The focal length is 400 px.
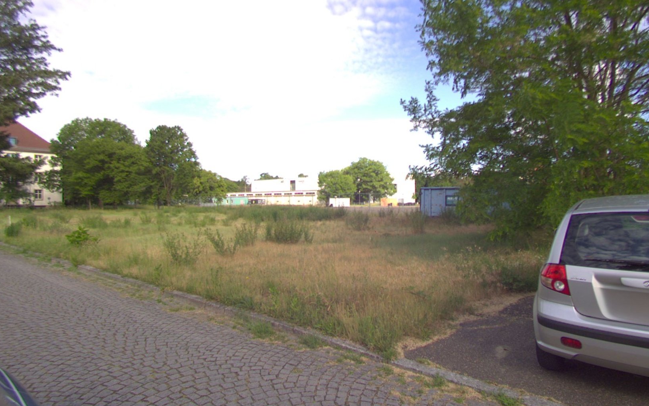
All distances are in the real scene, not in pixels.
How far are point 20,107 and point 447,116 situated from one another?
186ft

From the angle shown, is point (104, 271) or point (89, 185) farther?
point (89, 185)

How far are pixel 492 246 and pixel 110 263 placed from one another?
8194 mm

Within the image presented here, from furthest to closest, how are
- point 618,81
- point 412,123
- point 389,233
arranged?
point 389,233
point 412,123
point 618,81

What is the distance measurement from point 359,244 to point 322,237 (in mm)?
3264

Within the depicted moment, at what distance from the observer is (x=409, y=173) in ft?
29.1

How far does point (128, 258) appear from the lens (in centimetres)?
921

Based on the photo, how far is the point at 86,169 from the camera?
60.9 m

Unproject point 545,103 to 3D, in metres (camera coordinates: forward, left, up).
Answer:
(5.82, -3.28, 1.43)

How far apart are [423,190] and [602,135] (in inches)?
523

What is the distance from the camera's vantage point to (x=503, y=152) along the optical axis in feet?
27.5

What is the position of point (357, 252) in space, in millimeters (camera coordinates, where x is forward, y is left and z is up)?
(10001, -834, -1204)

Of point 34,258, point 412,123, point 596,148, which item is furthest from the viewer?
point 34,258

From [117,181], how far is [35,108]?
1389 cm

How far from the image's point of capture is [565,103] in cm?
583

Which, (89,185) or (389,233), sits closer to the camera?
(389,233)

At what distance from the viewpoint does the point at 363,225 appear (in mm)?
16914

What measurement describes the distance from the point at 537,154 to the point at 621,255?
7.08 m

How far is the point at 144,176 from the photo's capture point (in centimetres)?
5661

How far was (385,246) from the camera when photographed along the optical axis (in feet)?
34.7

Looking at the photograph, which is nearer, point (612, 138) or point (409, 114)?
point (612, 138)

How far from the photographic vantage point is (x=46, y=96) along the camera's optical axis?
50.2 metres

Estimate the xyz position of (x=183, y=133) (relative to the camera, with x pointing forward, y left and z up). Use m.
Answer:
(54.61, 19.22, 9.25)
